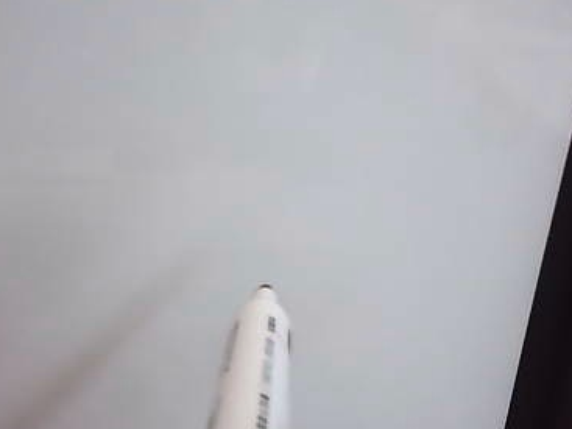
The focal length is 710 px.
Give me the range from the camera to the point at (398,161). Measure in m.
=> 0.283 m
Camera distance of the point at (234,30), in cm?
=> 26.7 cm
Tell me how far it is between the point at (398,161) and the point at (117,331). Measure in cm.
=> 14.6 cm
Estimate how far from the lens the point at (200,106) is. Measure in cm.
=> 27.9 cm
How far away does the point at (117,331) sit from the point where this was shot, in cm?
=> 32.0 cm
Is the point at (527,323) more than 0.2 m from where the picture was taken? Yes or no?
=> yes
